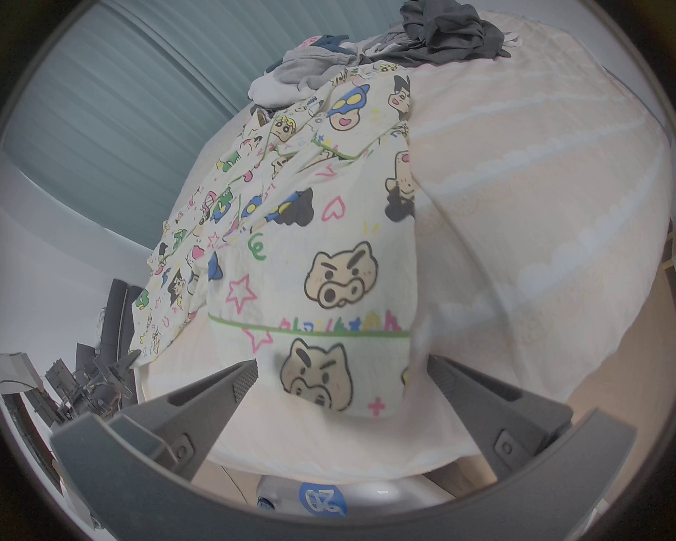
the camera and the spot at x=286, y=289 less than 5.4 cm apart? no
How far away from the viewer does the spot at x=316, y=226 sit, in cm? 13 cm
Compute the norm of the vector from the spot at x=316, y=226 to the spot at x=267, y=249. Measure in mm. 41 mm
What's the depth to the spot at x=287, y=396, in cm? 10 cm
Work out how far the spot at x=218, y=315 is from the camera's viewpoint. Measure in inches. 5 in
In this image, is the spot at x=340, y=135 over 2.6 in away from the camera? yes
